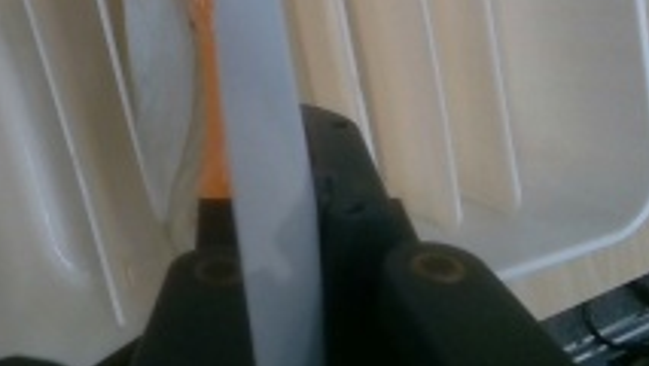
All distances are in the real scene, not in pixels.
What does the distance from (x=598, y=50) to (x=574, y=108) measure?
27 mm

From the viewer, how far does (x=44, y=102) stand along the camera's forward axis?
26.1cm

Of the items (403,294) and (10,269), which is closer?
(403,294)

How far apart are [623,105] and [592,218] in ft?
0.139

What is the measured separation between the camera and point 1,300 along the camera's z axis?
276mm

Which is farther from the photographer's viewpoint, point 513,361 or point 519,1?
point 519,1

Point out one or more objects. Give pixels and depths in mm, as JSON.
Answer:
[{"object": "tray", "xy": [528, 56], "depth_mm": 279}]

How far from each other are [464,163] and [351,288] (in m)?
0.229

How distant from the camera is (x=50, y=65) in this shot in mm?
257

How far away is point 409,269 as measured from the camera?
76 mm

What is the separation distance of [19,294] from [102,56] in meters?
0.110

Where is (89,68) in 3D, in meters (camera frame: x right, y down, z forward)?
(-0.098, -0.047, 0.263)

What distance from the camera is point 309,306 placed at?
7.7 cm

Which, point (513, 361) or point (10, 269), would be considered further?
point (10, 269)

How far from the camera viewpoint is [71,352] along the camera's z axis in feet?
0.953

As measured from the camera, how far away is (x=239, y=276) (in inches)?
2.94

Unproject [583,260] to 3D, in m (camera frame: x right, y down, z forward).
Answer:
(0.130, 0.038, 0.366)

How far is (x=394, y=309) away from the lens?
0.072 m
